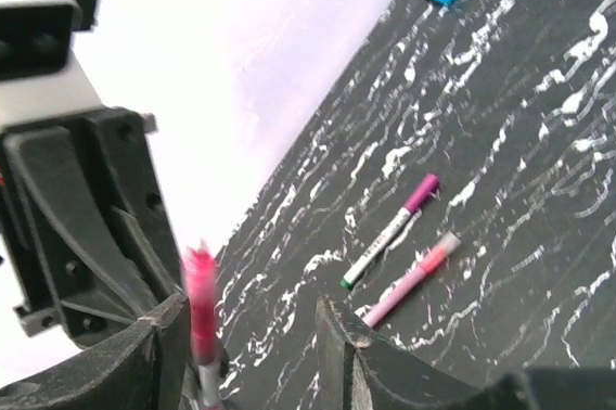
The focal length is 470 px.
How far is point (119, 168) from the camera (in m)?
0.199
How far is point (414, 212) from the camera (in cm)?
46.5
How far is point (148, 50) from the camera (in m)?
0.678
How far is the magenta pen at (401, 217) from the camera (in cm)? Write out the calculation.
True size ~ 13.9 cm
Opposite edges: (345, 287), (435, 177)
Apparent size = sqrt((435 - 345)**2 + (287 - 177)**2) = 142 px
Distance from the camera = focal length * true size / apparent size = 470 * 13.9 / 142 = 46.0 cm
